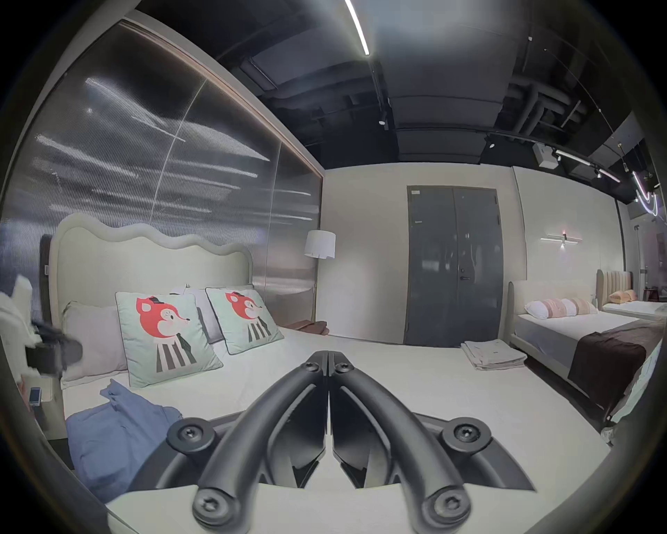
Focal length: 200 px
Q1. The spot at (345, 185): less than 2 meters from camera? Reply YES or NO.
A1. NO

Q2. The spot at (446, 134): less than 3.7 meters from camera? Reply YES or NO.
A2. YES

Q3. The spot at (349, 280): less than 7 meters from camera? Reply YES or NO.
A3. YES

